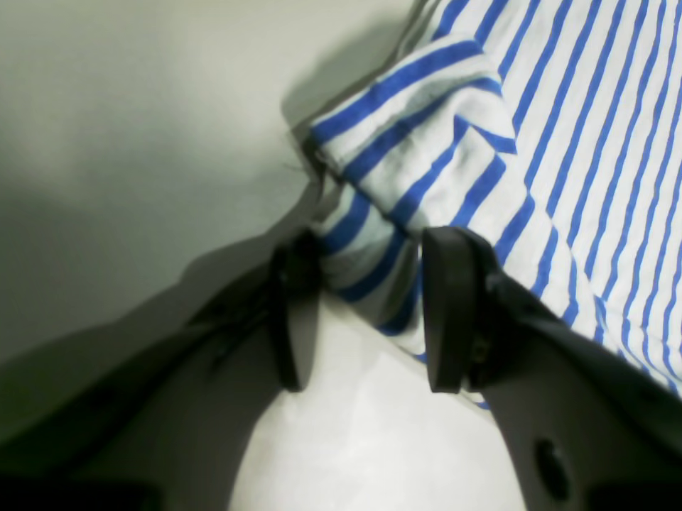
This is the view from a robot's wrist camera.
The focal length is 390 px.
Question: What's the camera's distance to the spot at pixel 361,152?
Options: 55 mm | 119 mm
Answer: 119 mm

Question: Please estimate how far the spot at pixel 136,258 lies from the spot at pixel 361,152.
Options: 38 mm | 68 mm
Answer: 68 mm

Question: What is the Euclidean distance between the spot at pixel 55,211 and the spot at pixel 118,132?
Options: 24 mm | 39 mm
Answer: 24 mm

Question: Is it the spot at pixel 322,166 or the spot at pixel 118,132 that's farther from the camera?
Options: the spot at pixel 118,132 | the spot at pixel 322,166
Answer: the spot at pixel 322,166

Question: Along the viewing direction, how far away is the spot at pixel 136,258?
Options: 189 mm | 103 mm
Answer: 103 mm

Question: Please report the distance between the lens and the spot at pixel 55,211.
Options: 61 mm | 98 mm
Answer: 98 mm

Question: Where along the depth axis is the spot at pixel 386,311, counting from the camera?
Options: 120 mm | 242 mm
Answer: 120 mm

